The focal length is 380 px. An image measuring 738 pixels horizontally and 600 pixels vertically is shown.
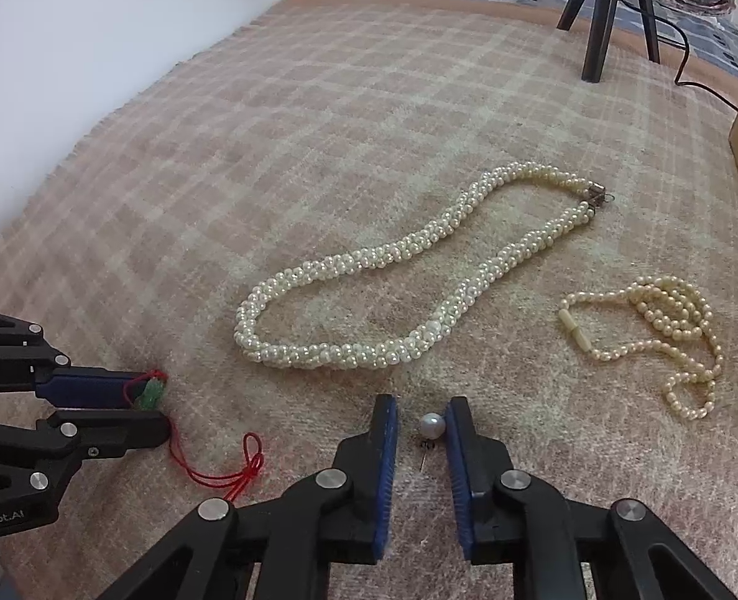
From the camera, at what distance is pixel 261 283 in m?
0.16

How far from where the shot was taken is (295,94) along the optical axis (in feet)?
0.86

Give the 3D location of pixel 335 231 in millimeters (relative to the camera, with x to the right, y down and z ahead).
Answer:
(-15, -31, 171)

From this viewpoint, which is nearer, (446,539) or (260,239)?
(446,539)

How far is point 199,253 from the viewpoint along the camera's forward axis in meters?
0.18

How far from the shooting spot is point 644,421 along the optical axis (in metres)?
0.10

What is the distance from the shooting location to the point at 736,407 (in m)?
0.09

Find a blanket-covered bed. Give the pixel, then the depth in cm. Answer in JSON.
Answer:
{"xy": [349, 79], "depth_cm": 26.2}

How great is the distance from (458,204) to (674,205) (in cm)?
11.8

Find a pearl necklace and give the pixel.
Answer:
(412, 270)

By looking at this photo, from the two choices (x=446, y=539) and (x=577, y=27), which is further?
(x=577, y=27)

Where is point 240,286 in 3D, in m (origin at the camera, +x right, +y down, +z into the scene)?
(-0.058, -0.006, 0.165)

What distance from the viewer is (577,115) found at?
0.20 meters

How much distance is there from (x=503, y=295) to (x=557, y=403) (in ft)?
0.15

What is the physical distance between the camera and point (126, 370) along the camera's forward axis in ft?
0.51

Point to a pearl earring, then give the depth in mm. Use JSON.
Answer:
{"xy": [431, 425], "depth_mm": 113}

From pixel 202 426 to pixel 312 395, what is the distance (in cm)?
4.8

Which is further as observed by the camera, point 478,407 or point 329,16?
point 329,16

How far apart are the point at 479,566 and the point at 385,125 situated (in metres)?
0.22

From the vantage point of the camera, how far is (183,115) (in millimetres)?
286
